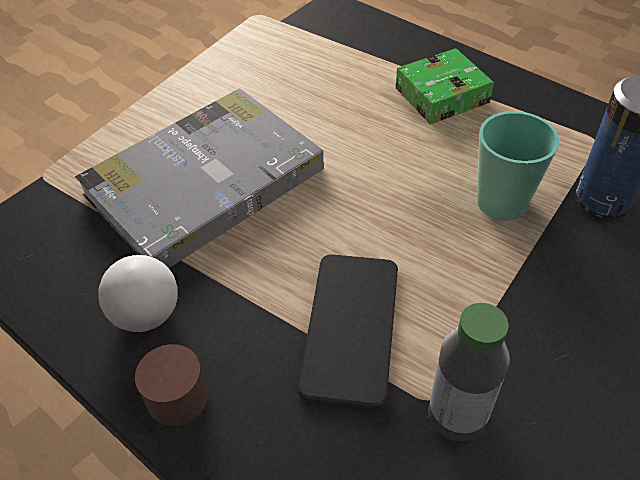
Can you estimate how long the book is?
8.1 inches
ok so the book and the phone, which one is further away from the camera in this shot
the book
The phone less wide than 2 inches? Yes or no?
no
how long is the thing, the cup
4.0 inches
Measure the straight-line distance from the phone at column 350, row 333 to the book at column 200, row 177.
8.8 inches
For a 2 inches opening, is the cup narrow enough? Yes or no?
no
